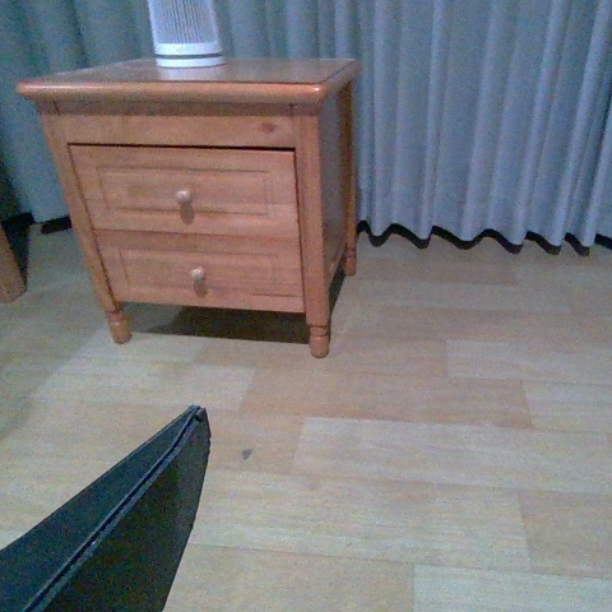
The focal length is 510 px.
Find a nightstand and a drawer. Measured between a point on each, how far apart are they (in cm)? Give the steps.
Nightstand: at (208, 177), depth ≈ 80.3 cm
Drawer: at (182, 190), depth ≈ 81.4 cm
Gap in the image plane ≈ 4.8 cm
Depth gap = 81.4 − 80.3 = 1.1 cm
Distance = √(gap in the image plane² + depth gap²) = √(4.8² + 1.1²) = 4.9 cm
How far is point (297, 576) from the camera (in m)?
0.620
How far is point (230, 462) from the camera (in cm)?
77.7
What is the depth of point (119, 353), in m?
1.009
